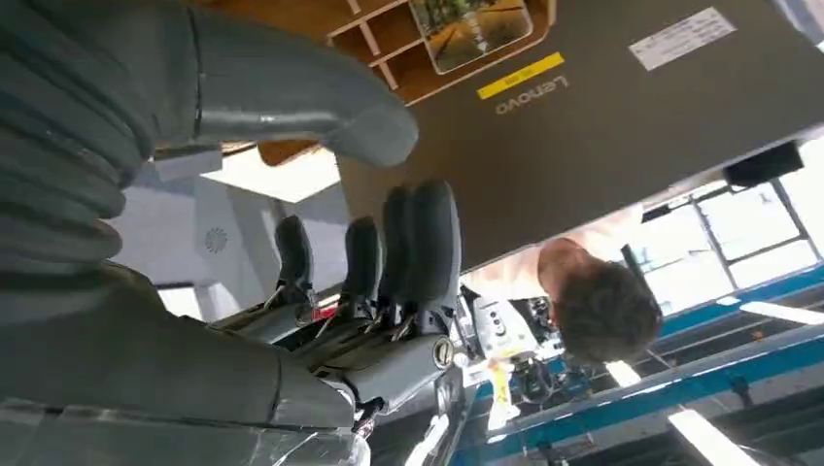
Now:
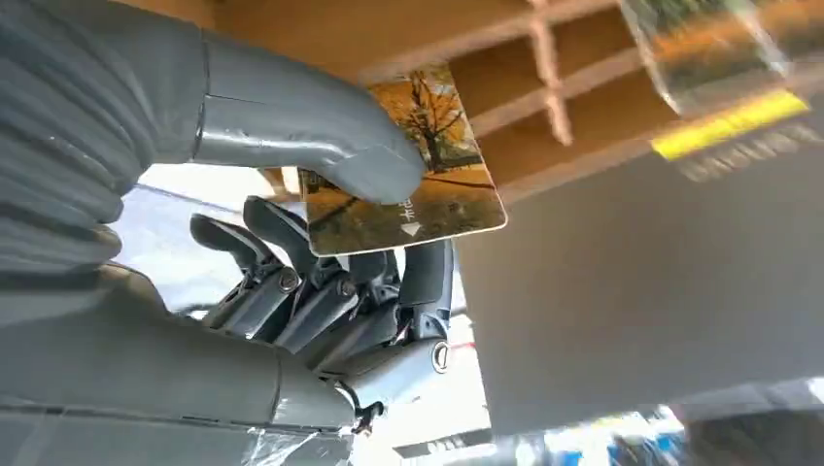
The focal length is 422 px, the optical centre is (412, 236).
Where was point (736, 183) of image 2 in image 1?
[527, 117]
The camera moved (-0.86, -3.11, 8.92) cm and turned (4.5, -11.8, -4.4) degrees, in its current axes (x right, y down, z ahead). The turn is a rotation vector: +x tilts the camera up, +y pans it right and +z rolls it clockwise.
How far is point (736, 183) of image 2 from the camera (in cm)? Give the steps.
In image 1: (527, 117)
Lens distortion: small
Corrected for the turn = (527, 117) rotated by (-4.5, 11.8, 4.4) degrees = (633, 157)
Parallax in x = 633 − 736 = -103 px
Pixels from centre = 633 − 412 = 221 px
Depth = (focal length × move right − pixels from centre × move ahead) ÷ parallax = (422 × (-0.86) − 221 × 8.92) ÷ (-103) = (-362.92 − 1971.32) ÷ (-103) = -2334.24 ÷ (-103) = 22.7 cm
